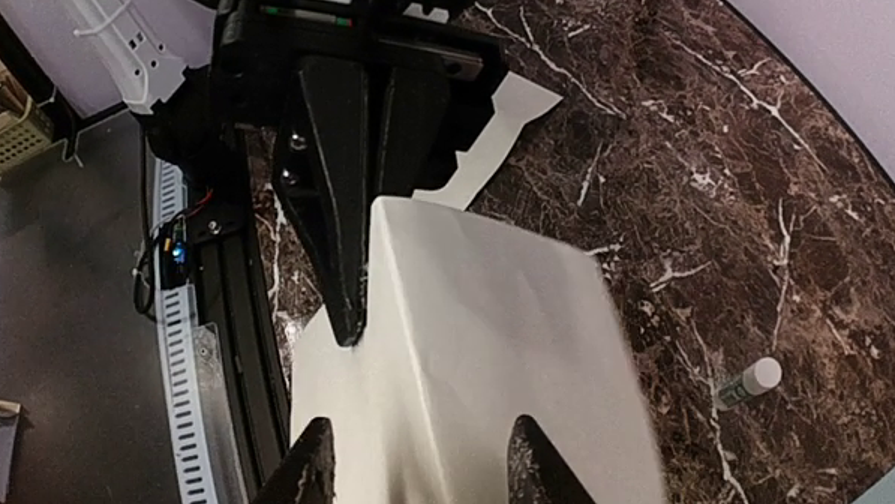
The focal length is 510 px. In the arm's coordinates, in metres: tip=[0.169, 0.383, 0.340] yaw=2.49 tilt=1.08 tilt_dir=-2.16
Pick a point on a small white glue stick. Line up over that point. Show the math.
Small white glue stick: at (765, 372)
Where the gripper would land: (421, 439)
Gap right in the picture ≈ 0.219 m
Gap up in the picture ≈ 0.046 m
Picture right, in the arm's axes = (cos(yaw), sin(yaw)) = (cos(2.49), sin(2.49)) = (-0.795, 0.606)
Picture up, in the arm's axes = (-sin(yaw), cos(yaw)) = (-0.606, -0.795)
Move = gap right * picture right + gap up * picture up = 0.219 * (-0.795, 0.606) + 0.046 * (-0.606, -0.795) = (-0.202, 0.096) m
Target = tip + move = (0.169, 0.383) + (-0.202, 0.096) = (-0.033, 0.479) m
Distance to move = sqrt((-0.202)^2 + 0.096^2) = 0.224 m
Lined up already (within 0.02 m)? 0.224 >= 0.02, so no
